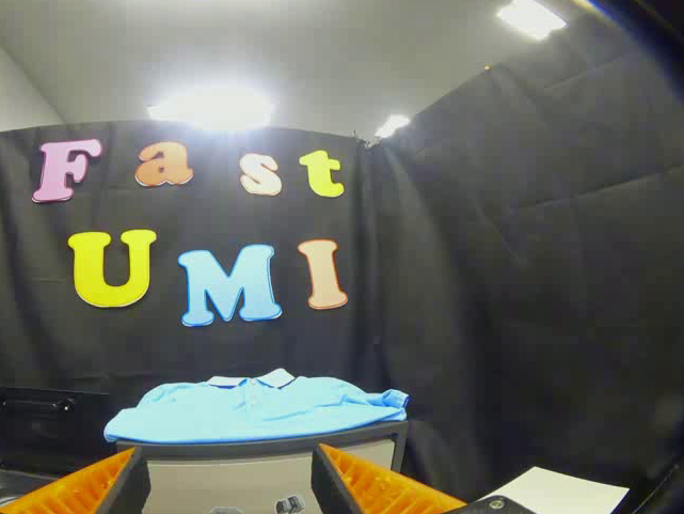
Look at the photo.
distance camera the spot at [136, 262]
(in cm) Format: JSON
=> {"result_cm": 111.2}
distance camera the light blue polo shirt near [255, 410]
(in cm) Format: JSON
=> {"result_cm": 47.6}
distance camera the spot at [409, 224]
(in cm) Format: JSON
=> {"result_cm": 136.0}
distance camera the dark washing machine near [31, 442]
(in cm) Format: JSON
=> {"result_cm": 40.0}
